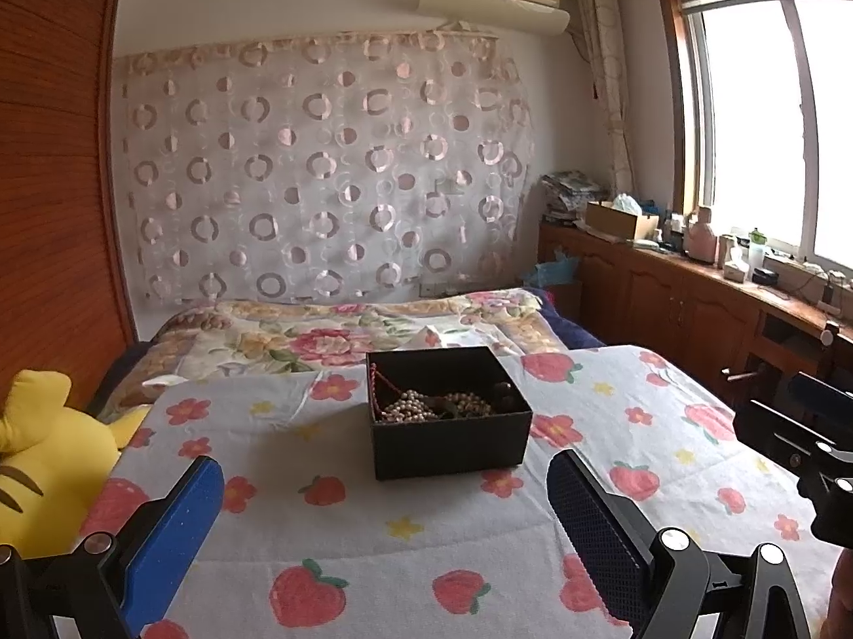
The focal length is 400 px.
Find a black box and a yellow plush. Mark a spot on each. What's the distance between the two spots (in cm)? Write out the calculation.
Black box: at (454, 446), depth ≈ 30.5 cm
Yellow plush: at (50, 442), depth ≈ 45.3 cm
Offset in the image plane ≈ 58.3 cm
Depth offset = 45.3 − 30.5 = 14.8 cm
Total distance = √(offset in the image plane² + depth offset²) = √(58.3² + 14.8²) = 60.1 cm
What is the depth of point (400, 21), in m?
1.665
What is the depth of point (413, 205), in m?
2.095
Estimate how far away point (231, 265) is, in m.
2.042
